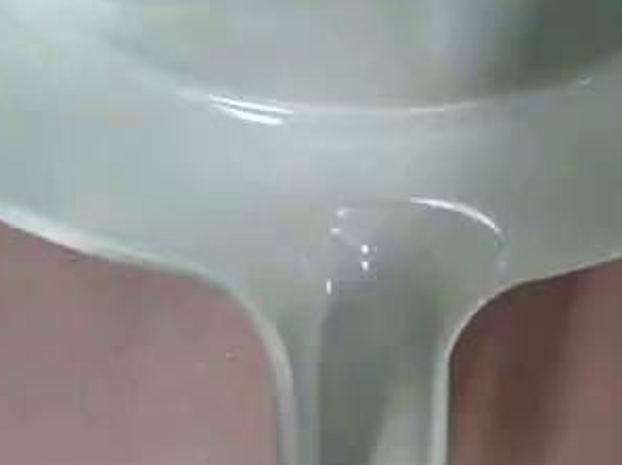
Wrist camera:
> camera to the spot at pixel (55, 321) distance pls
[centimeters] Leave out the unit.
21.3
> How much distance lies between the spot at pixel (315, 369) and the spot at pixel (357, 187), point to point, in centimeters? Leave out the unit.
4.3
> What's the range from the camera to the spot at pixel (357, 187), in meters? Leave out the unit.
0.169
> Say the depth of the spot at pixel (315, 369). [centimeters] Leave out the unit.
14.3
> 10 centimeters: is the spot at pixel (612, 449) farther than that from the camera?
Yes
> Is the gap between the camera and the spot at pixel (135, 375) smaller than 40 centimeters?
Yes
